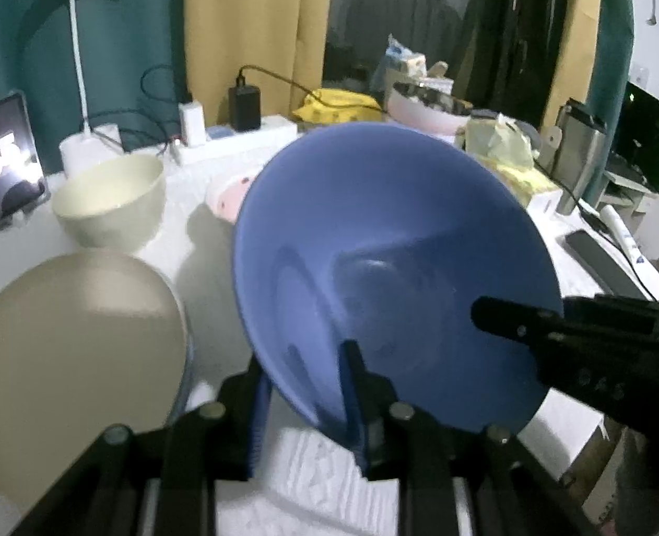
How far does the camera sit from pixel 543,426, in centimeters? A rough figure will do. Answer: 17
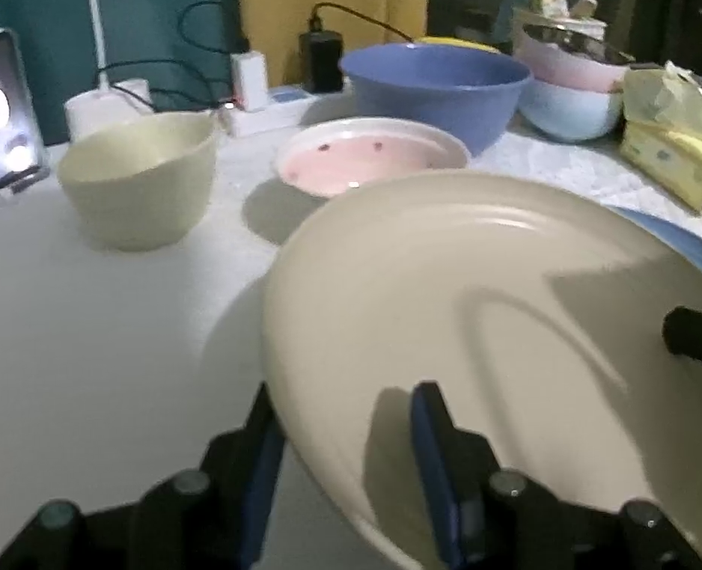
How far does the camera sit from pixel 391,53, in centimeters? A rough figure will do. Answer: 39
